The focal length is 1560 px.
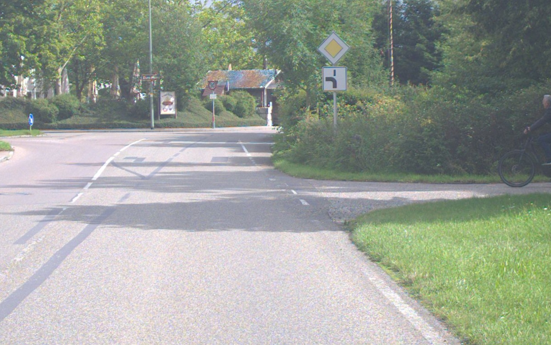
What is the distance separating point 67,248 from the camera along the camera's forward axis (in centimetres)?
1784

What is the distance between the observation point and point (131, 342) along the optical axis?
10.5m

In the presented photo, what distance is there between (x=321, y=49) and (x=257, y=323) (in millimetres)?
32830

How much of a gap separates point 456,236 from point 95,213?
7612 mm

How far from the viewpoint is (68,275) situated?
49.4 feet

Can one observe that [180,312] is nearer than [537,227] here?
Yes

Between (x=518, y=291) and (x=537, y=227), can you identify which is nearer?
(x=518, y=291)

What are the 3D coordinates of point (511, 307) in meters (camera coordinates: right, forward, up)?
(1.78, 11.87, -1.01)

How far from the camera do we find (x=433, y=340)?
34.7ft

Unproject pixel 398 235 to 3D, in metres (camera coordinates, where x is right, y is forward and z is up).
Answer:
(1.42, 18.12, -0.73)

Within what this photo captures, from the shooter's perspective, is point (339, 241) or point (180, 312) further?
point (339, 241)

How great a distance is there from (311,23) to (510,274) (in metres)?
30.3

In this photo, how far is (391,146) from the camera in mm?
37061

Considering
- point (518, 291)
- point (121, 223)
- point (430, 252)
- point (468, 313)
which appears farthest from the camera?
point (121, 223)

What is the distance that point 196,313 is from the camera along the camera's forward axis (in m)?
12.1

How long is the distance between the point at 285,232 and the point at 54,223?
362cm

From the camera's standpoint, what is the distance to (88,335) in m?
10.8

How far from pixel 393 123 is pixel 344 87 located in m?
2.91

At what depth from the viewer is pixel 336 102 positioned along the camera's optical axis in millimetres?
46464

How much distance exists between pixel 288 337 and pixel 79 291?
11.0ft

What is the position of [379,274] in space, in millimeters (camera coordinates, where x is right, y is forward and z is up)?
(990, 14972, -962)

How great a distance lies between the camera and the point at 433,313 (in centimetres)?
1205

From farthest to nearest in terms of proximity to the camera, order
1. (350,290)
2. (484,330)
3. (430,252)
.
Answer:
(430,252) > (350,290) > (484,330)
